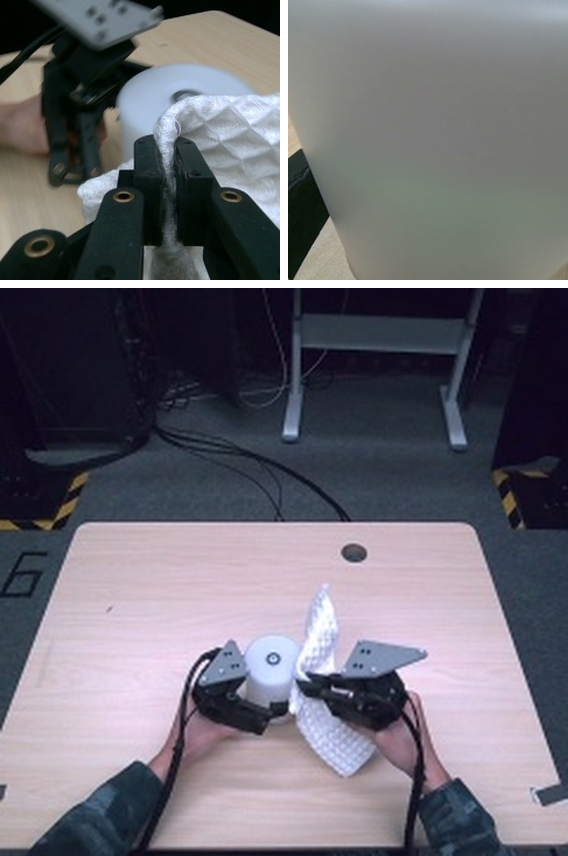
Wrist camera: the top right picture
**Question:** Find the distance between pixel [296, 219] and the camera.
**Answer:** 3 inches

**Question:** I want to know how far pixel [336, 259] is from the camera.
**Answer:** 5 inches

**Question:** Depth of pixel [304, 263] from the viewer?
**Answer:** 5 inches

